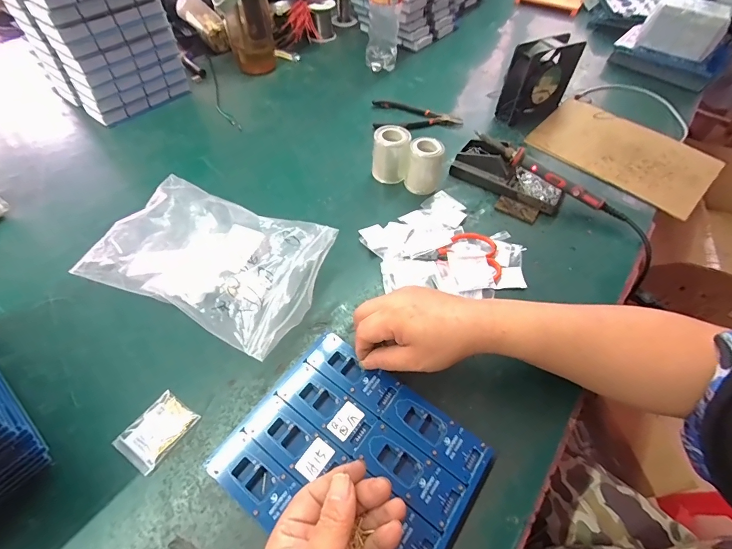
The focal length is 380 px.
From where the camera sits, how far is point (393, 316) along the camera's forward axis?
0.325 meters

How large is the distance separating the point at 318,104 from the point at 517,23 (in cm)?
71.6

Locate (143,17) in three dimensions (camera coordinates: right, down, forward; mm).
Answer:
(-345, -399, 587)

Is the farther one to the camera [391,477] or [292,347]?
[292,347]

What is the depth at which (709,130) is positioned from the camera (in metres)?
1.646

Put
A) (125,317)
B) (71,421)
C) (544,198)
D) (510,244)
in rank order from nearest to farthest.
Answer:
(71,421) < (125,317) < (510,244) < (544,198)

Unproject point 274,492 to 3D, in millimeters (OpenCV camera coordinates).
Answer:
(-74, 177, 308)

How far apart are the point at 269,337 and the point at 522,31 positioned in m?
1.100

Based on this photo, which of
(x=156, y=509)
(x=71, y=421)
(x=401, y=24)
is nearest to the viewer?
(x=156, y=509)

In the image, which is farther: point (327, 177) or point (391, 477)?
point (327, 177)

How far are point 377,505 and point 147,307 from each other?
320 mm

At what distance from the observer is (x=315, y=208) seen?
1.733 ft

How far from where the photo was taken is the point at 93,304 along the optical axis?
1.386 ft

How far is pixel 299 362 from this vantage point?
37.9cm

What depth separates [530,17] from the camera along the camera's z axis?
101.9 centimetres

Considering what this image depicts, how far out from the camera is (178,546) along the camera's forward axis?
0.297 m

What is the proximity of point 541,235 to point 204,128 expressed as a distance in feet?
1.824

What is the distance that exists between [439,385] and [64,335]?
15.55 inches

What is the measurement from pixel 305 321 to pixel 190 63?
0.615 meters

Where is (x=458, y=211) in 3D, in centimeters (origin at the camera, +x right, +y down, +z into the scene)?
(12.8, -8.7, 52.4)

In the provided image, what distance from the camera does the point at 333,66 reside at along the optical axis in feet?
2.493

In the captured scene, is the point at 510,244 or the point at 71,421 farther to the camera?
the point at 510,244

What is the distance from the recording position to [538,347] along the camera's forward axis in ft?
1.078
